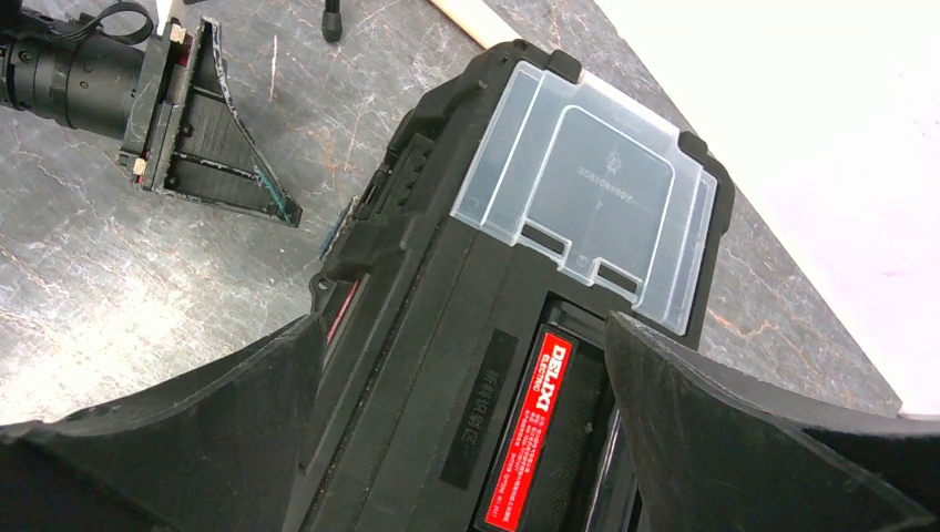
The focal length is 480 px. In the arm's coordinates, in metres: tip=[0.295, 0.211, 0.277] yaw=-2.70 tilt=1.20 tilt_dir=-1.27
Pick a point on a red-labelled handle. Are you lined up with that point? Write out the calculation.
Red-labelled handle: at (538, 432)
Going straight down, the gripper lands at: (417, 347)
Error right in the picture ~ 0.056 m
Error up in the picture ~ -0.035 m
Picture right, in the arm's axes = (cos(yaw), sin(yaw)) = (cos(-2.70), sin(-2.70)) = (-0.904, -0.427)
Picture up, in the arm's axes = (-sin(yaw), cos(yaw)) = (0.427, -0.904)
Move = error right * picture right + error up * picture up = 0.056 * (-0.904, -0.427) + (-0.035) * (0.427, -0.904) = (-0.066, 0.008) m
New position = tip + move = (0.295, 0.211) + (-0.066, 0.008) = (0.229, 0.219) m
Distance to move = sqrt((-0.066)**2 + 0.008**2) = 0.066 m
Lined up (within 0.02 m)? 0.066 >= 0.02, so no
